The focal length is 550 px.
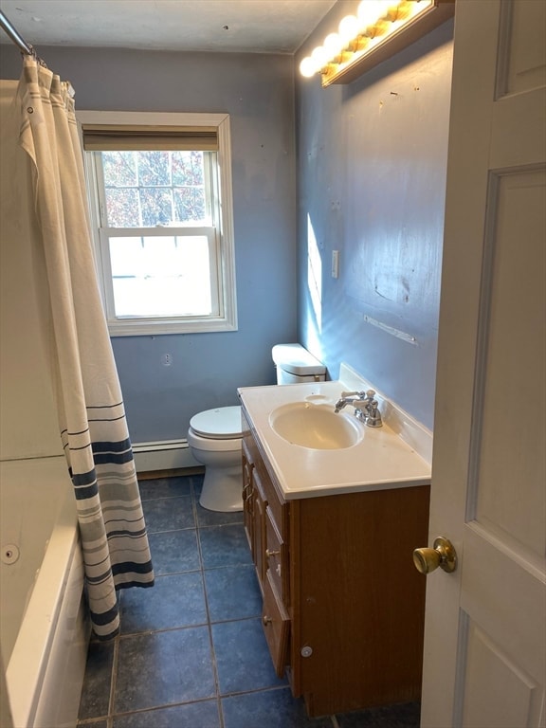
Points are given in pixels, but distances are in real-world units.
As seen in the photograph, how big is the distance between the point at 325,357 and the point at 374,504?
47.6 inches

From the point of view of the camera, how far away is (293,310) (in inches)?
128

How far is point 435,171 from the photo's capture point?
1.52 m

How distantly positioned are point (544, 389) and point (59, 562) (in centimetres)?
150

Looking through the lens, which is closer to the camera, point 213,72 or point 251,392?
point 251,392

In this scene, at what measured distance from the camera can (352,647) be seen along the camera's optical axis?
164 centimetres

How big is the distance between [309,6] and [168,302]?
1.63 meters

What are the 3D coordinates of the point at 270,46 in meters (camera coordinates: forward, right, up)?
(2.79, -0.01, 1.60)

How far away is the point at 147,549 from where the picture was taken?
84.0 inches

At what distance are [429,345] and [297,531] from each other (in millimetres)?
652

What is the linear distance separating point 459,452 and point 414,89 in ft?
3.82

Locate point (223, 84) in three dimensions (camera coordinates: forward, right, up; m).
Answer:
(2.90, -0.26, 1.46)

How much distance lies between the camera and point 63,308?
176cm

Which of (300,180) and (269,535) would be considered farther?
(300,180)

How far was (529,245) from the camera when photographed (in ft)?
2.44

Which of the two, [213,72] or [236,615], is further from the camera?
[213,72]

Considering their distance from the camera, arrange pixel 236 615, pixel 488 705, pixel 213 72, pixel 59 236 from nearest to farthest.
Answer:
pixel 488 705 < pixel 59 236 < pixel 236 615 < pixel 213 72

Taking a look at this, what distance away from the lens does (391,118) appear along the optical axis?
69.8 inches

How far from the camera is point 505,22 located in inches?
29.7

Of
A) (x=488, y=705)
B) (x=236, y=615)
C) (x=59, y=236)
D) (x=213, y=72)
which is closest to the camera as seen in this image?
(x=488, y=705)

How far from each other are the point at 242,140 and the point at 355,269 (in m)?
1.25

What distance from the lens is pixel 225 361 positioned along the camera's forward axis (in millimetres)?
3260

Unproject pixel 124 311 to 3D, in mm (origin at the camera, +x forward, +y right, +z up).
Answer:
(3145, -842, 299)
